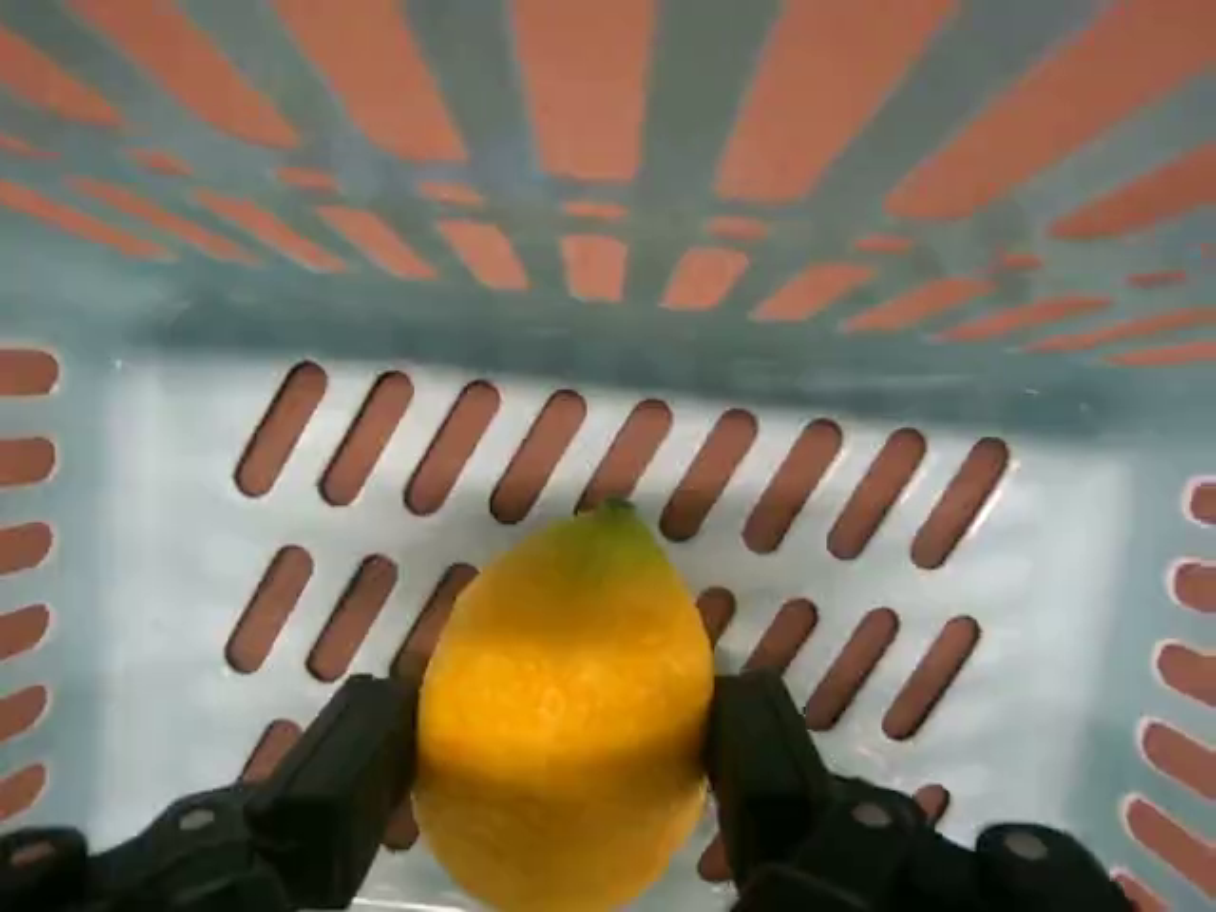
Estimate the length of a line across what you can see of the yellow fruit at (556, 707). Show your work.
Physical size: about 4.9 cm
Endpoints: (419, 701), (707, 714)
Size in pixels = sqrt((707 - 419)^2 + (714 - 701)^2) = 288 px
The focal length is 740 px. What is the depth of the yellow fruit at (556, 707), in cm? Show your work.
Distance = focal length * physical size / size in pixels = 740 * 4.9 / 288 = 12.6 cm
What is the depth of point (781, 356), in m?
0.18
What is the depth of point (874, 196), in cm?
8.4
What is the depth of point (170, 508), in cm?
18.6
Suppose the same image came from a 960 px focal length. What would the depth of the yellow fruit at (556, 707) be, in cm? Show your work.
Distance = focal length * physical size / size in pixels = 960 * 4.9 / 288 = 16.3 cm
